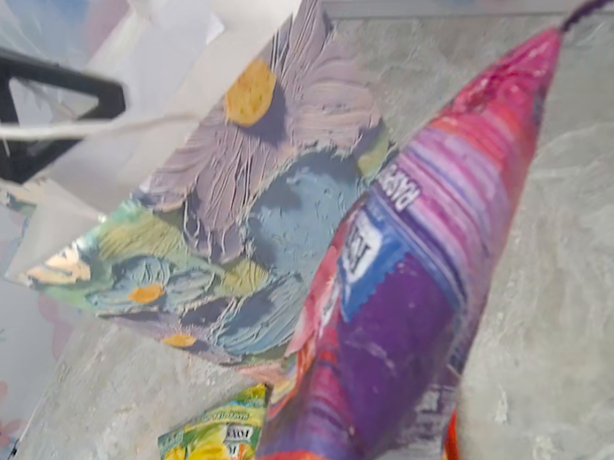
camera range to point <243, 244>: 24cm.
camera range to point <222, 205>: 22cm.
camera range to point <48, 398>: 60cm.
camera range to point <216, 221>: 23cm.
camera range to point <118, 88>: 30cm.
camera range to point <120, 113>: 30cm.
